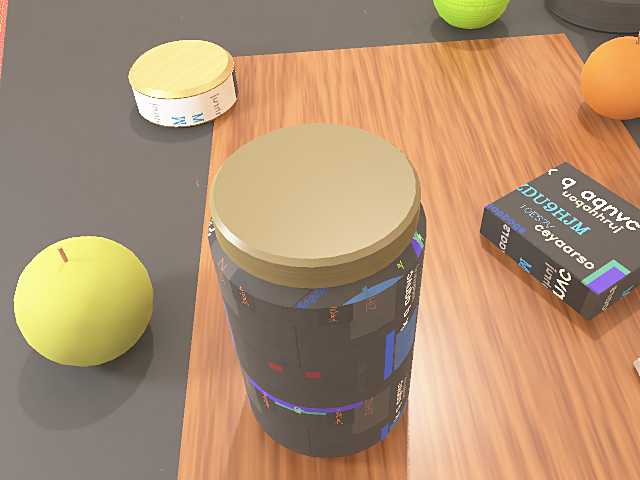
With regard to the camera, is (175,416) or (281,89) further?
(281,89)

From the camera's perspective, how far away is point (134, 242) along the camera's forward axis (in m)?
0.420

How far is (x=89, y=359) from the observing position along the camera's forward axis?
1.068ft

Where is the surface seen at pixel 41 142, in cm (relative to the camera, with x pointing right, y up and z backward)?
(-22.3, 7.8, -50.2)

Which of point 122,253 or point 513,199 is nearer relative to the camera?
point 122,253

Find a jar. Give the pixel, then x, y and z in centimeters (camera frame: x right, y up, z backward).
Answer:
(321, 281), at (0.1, -1.4, -21.3)

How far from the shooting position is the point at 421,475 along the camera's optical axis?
0.302 m

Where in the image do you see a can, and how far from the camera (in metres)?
(184, 83), 0.486 metres

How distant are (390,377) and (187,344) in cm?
14.0

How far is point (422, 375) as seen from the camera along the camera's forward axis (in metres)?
0.340

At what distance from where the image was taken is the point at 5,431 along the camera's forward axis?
329 mm

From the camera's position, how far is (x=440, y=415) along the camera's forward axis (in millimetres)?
323

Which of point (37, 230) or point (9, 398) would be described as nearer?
point (9, 398)

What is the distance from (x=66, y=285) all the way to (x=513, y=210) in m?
0.260

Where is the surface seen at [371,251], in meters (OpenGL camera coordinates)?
(0.017, -0.004, -0.210)

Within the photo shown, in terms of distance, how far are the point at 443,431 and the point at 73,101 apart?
414mm

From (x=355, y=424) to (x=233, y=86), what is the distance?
32.0 centimetres

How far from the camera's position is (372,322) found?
0.232 metres

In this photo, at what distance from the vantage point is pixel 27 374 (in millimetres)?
352
